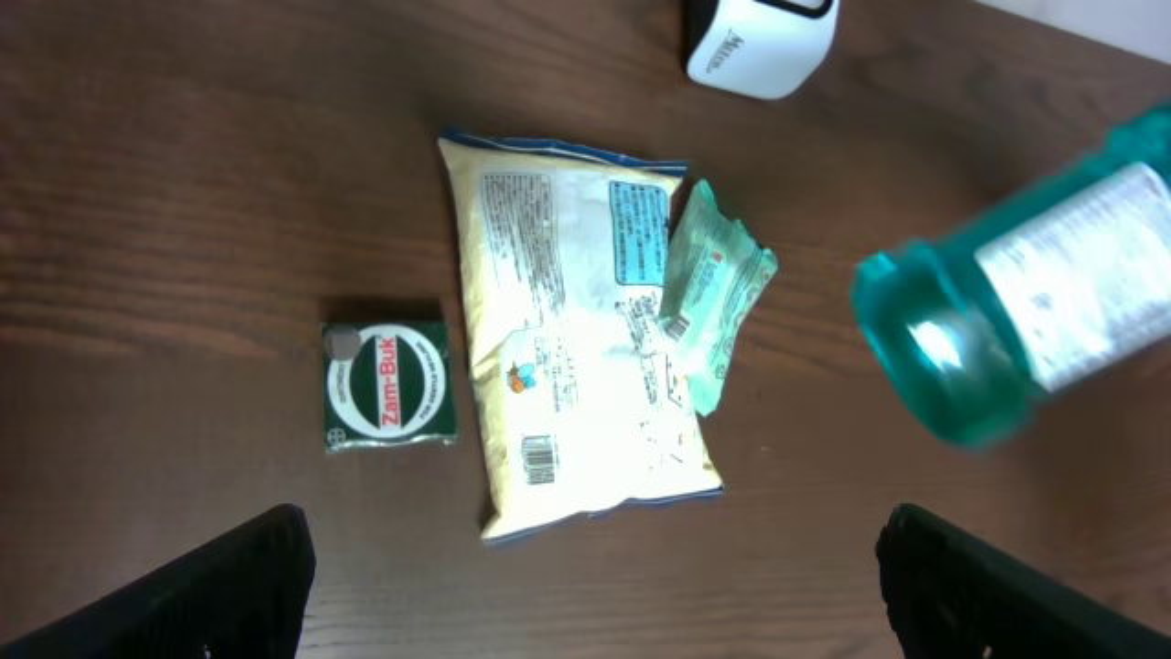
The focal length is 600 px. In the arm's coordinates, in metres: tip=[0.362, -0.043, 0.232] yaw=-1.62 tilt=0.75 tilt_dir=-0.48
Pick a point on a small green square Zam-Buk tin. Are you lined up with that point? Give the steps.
Small green square Zam-Buk tin: pixel (388, 357)
Spot straight below the gripper: (424, 480)
Offset right in the image ≈ -0.024 m
Offset up in the image ≈ 0.060 m
Image right, in the arm's axes = (cos(yaw), sin(yaw)) = (cos(-1.62), sin(-1.62)) = (-0.049, -0.999)
Image up, in the arm's axes = (-sin(yaw), cos(yaw)) = (0.999, -0.049)
Move = offset right × image right + offset up × image up = -0.024 × (-0.049, -0.999) + 0.060 × (0.999, -0.049) = (0.061, 0.021) m
Goal = tip + move = (0.362, -0.043) + (0.061, 0.021) = (0.423, -0.022) m
Length of the move = √(0.061² + 0.021²) = 0.065 m
Lined up (within 0.02 m)? 0.065 ≥ 0.02, so no
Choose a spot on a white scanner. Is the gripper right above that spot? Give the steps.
White scanner: pixel (762, 39)
Spot straight below the gripper: (424, 480)
Offset right in the image ≈ 0.185 m
Offset up in the image ≈ 0.277 m
Image right, in the arm's axes = (cos(yaw), sin(yaw)) = (cos(-1.62), sin(-1.62)) = (-0.049, -0.999)
Image up, in the arm's axes = (-sin(yaw), cos(yaw)) = (0.999, -0.049)
Move = offset right × image right + offset up × image up = 0.185 × (-0.049, -0.999) + 0.277 × (0.999, -0.049) = (0.268, -0.198) m
Goal = tip + move = (0.362, -0.043) + (0.268, -0.198) = (0.630, -0.241) m
Length of the move = √(0.268² + (-0.198)²) = 0.333 m
Lined up (within 0.02 m)? 0.333 ≥ 0.02, so no
